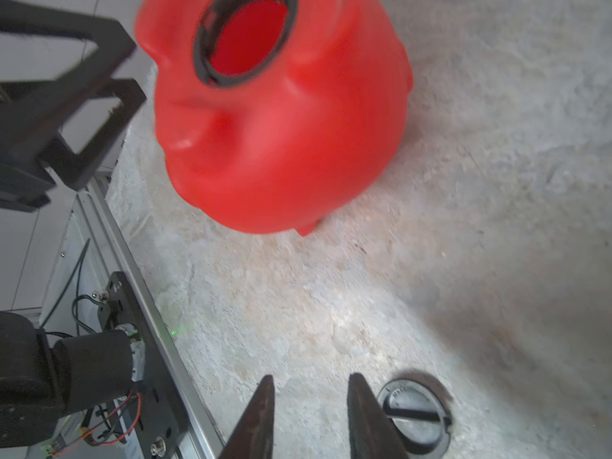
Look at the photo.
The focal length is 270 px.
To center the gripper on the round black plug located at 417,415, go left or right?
right
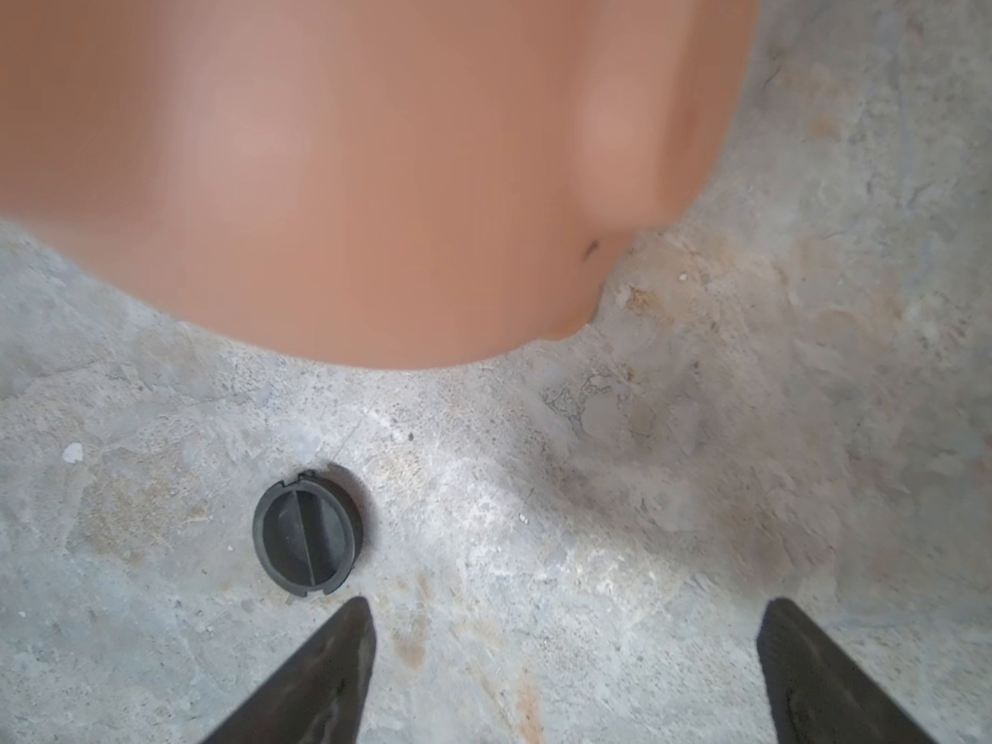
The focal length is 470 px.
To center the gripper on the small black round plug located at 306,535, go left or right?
left
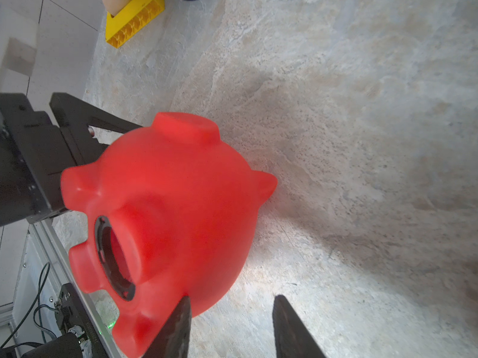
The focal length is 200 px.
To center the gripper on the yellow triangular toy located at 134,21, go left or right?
left
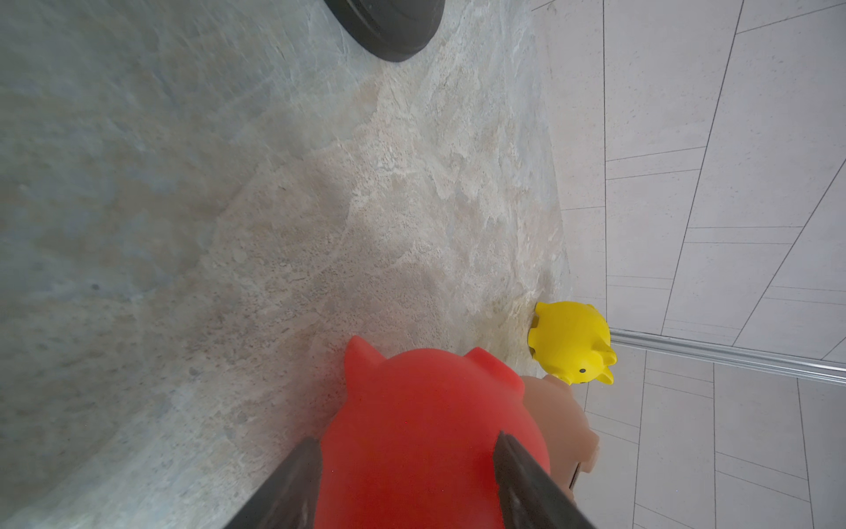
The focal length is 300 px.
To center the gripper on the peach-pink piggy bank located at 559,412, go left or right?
right
